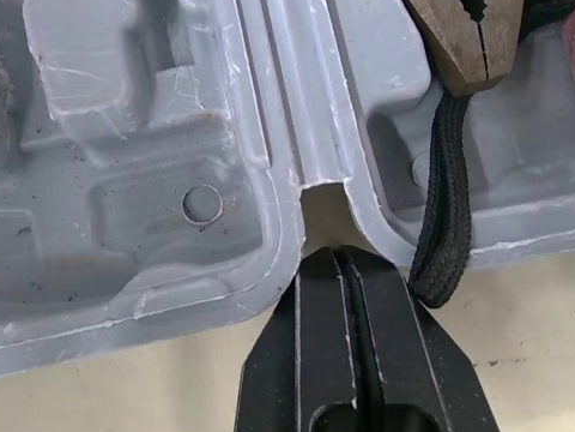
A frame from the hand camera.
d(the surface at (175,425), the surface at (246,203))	57 mm
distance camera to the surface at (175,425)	112 mm
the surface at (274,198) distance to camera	87 mm
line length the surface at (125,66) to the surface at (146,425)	83 mm
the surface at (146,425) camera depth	112 mm
